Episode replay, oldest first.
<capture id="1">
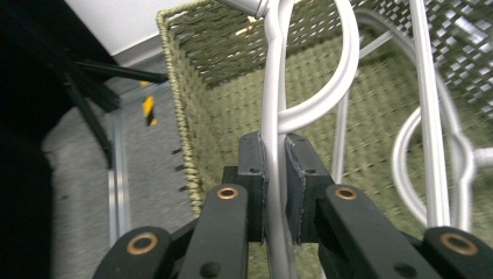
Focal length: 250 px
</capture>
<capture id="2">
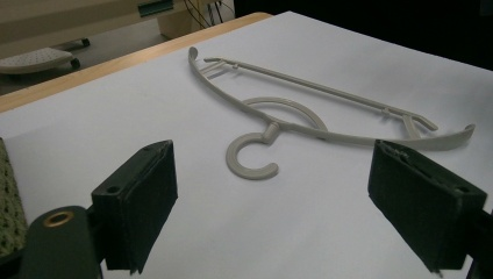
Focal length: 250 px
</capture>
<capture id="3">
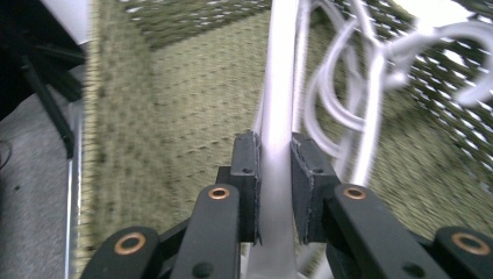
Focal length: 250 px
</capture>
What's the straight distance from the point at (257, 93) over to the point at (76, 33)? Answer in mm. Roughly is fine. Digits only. 1275
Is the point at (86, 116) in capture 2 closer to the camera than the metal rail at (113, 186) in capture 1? yes
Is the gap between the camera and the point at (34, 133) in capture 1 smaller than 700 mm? no
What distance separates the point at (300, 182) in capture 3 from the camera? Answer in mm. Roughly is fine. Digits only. 86
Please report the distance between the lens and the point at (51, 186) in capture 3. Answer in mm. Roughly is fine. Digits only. 1008
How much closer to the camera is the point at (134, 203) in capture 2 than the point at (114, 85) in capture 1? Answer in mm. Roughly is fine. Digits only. 1233
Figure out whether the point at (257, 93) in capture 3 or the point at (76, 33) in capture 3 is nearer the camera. point at (257, 93) in capture 3
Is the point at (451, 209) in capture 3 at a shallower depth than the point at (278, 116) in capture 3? no
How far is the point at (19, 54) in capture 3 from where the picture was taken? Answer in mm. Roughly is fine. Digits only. 948
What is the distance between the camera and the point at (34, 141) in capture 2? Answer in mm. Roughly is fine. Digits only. 297
